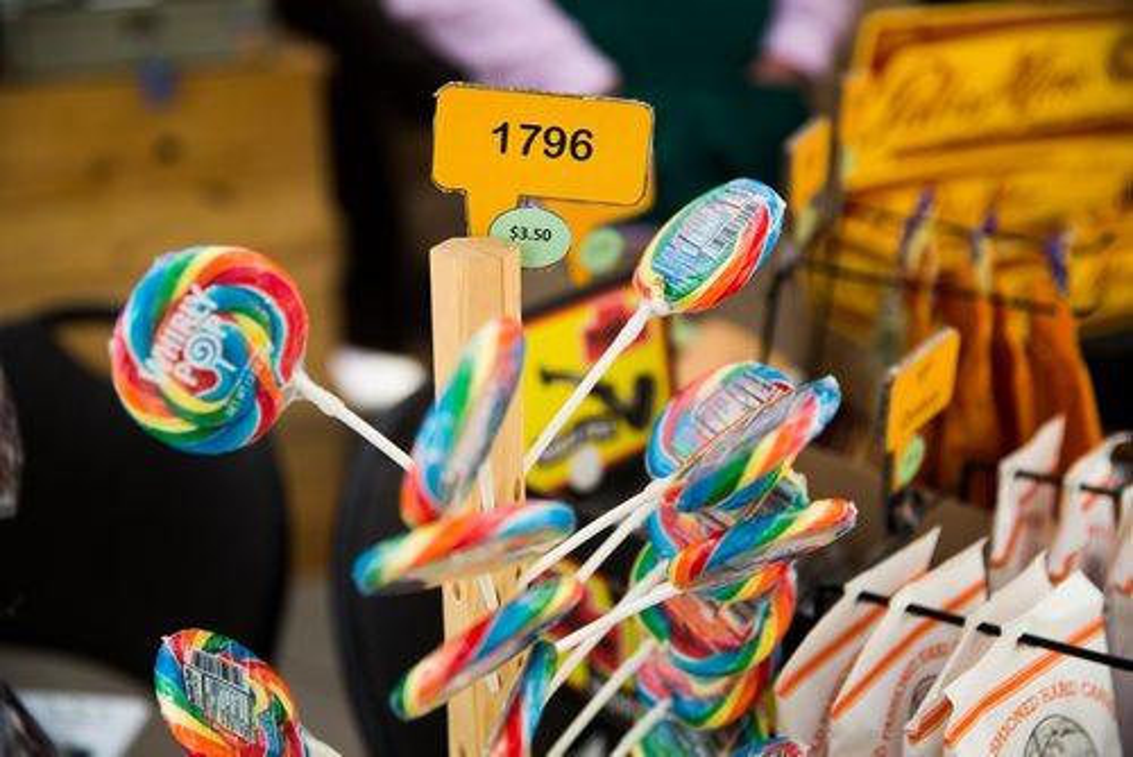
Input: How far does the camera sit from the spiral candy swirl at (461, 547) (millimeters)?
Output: 709mm
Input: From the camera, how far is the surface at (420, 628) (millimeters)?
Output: 1164mm
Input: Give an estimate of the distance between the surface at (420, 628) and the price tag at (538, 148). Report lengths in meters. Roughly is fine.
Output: 0.42m
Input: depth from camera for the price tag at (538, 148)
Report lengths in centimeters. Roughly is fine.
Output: 82cm
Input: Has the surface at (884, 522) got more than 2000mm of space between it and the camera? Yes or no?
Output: no
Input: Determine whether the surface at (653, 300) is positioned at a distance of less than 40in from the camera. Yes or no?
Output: yes
